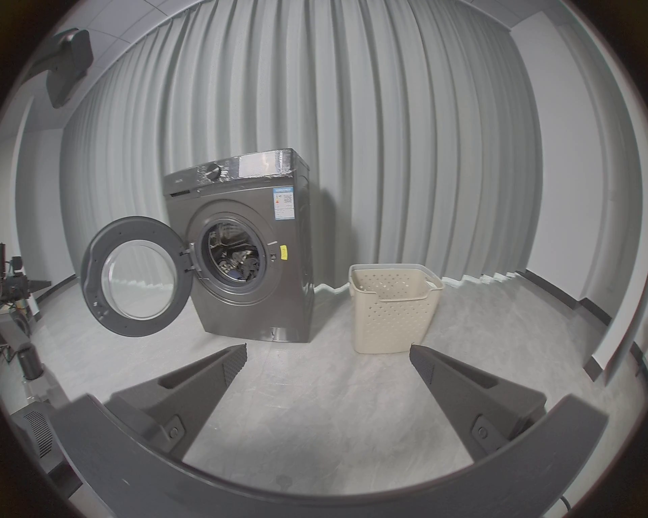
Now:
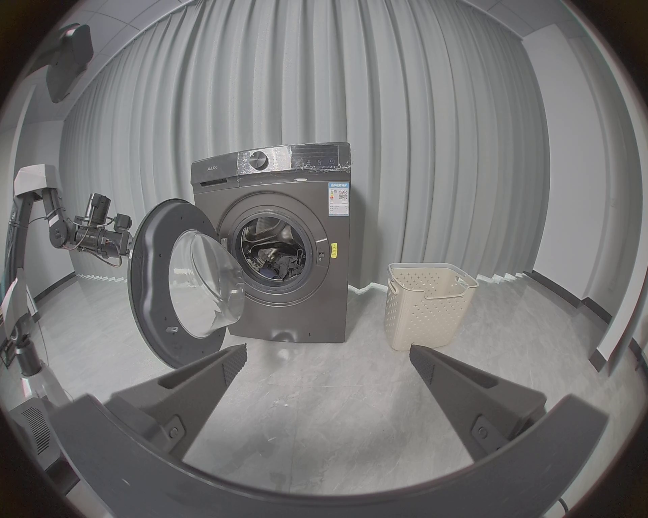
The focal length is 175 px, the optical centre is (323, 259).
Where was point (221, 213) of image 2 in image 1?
[188, 221]
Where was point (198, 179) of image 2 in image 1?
[168, 190]
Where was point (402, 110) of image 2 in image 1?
[372, 110]
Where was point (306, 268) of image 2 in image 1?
[260, 269]
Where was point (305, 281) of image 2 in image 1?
[262, 282]
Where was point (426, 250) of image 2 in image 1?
[403, 250]
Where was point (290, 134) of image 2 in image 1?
[263, 141]
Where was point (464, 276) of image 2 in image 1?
[433, 277]
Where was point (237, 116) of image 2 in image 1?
[214, 126]
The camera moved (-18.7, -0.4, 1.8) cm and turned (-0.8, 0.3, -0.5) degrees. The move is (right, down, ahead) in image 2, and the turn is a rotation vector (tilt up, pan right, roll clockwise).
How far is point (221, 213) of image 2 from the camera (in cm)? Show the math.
Same point in image 1: (188, 221)
Lens distortion: too large to triangulate
Depth by eye ≈ 58.7 cm
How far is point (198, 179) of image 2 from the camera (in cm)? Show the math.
Same point in image 1: (168, 190)
Lens distortion: too large to triangulate
Depth by eye ≈ 52.9 cm
